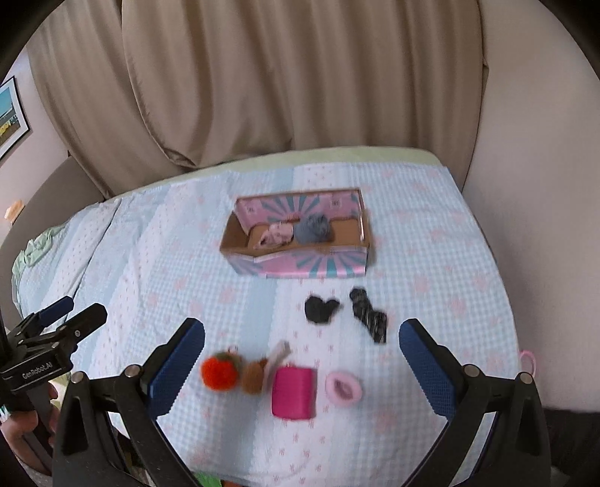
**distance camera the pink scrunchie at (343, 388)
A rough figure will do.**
324 mm.

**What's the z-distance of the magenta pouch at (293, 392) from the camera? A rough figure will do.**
330 mm.

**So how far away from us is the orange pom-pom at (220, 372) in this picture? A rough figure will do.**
364 mm.

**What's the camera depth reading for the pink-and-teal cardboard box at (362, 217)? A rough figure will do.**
460 mm.

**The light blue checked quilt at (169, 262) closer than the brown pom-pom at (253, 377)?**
No.

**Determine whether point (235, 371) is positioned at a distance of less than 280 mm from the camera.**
No.

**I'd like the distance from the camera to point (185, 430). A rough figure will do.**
323 mm.

